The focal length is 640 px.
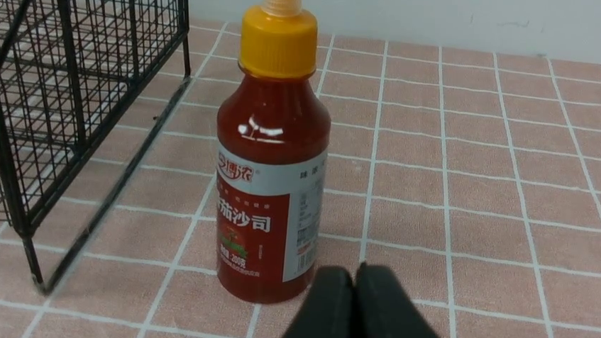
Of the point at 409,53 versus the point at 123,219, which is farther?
the point at 409,53

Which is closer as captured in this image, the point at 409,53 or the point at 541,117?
the point at 541,117

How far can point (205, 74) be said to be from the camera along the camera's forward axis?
530mm

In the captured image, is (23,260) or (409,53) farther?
(409,53)

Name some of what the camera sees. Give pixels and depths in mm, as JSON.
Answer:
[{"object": "red seasoning bottle", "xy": [272, 164], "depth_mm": 272}]

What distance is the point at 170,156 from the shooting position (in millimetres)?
435

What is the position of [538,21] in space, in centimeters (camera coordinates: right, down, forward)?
(21.5, -13.4, 57.0)

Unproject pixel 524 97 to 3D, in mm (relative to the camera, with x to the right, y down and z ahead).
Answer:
(186, -60, 525)

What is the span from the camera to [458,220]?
394 mm

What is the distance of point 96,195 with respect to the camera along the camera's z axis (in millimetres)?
398

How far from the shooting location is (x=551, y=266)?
0.363 metres

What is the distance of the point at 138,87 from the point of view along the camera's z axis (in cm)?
42.2

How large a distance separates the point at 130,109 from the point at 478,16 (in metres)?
0.316

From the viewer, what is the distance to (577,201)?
1.359 feet

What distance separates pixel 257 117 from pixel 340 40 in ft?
1.145

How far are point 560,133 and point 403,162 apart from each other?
136mm

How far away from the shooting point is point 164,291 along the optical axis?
1.106 feet

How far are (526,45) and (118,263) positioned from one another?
0.420 meters
